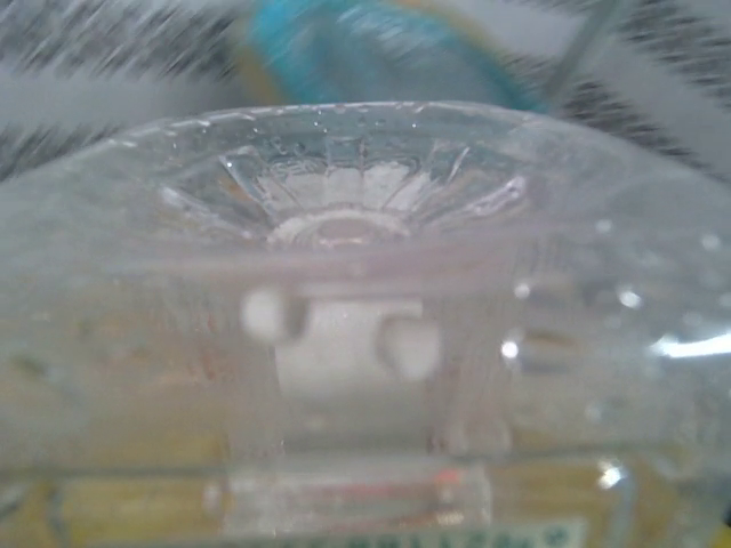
Measured from the camera, the surface at (568, 62) sits behind the surface at (21, 131) by 31.6 cm.
Measured from the camera, the surface at (530, 30) sits behind the surface at (465, 45) by 19.3 cm.
From the viewpoint of this photo, the surface at (160, 59) is 45.0 cm away.
In the real scene, the surface at (112, 123) and the surface at (472, 81) are separated by 39.0 cm, point to point.
The vector from the surface at (568, 62) to the surface at (465, 45) has a length of 38.2 cm.
